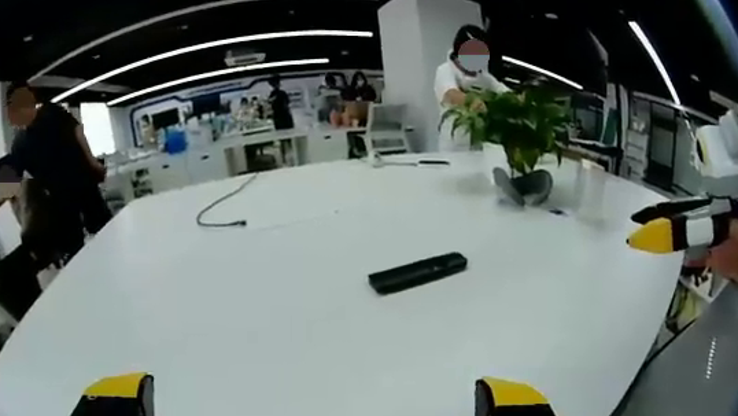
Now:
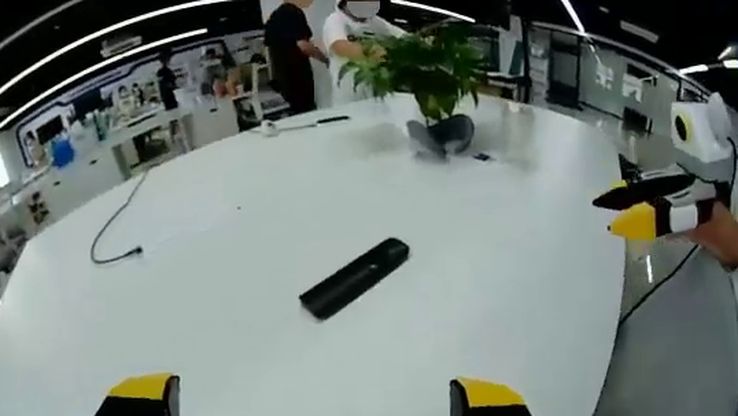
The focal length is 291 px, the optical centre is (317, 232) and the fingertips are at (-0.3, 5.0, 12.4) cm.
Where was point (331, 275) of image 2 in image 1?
[398, 267]
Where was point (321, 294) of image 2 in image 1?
[386, 278]
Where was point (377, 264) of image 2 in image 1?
[439, 267]
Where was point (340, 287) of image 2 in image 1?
[403, 277]
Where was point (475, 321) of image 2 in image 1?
[509, 329]
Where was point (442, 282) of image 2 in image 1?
[489, 293]
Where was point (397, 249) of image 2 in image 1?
[457, 261]
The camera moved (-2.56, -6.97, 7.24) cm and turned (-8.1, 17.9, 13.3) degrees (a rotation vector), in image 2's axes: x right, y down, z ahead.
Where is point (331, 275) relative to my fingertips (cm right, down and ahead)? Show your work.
In image 1: (398, 267)
Lens distortion: small
Corrected for the turn = (398, 267) rotated by (8.1, -17.9, -13.3) degrees = (306, 217)
Shift in y = 217 - 275 = -58 px
Pixels from centre = 217 - 232 = -15 px
Depth = (focal length * move down - pixels from centre * move ahead) / shift = (291 * (-6.97) - (-15) * 7.24) / (-58) = (-2028.27 - (-108.6)) / (-58) = -1919.67 / (-58) = 33.1 cm
Right of the camera = (x - centre x) * depth / focal length = (331 - 317) * 33.1 / 291 = 1.6 cm
Down from the camera = (y - centre y) * depth / focal length = (275 - 232) * 33.1 / 291 = 4.9 cm
From the fingertips = (right, down, depth) - fingertips = (1.6, 4.9, 33.1) - (-0.3, 5.0, 12.4) = (1.9, -0.1, 20.7) cm
Between the fingers? no
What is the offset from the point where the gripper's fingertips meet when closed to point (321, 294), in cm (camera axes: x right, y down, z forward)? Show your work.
In image 1: (386, 278)
Lens distortion: small
Corrected for the turn = (386, 278) rotated by (8.1, -17.9, -13.3) degrees = (298, 230)
Shift in y = 230 - 294 = -64 px
Pixels from centre = 230 - 232 = -2 px
Depth = (focal length * move down - pixels from centre * move ahead) / shift = (291 * (-6.97) - (-2) * 7.24) / (-64) = (-2028.27 - (-14.48)) / (-64) = -2013.79 / (-64) = 31.5 cm
Right of the camera = (x - centre x) * depth / focal length = (321 - 317) * 31.5 / 291 = 0.4 cm
Down from the camera = (y - centre y) * depth / focal length = (294 - 232) * 31.5 / 291 = 6.7 cm
From the fingertips = (right, down, depth) - fingertips = (0.4, 6.7, 31.5) - (-0.3, 5.0, 12.4) = (0.7, 1.7, 19.1) cm
Between the fingers? no
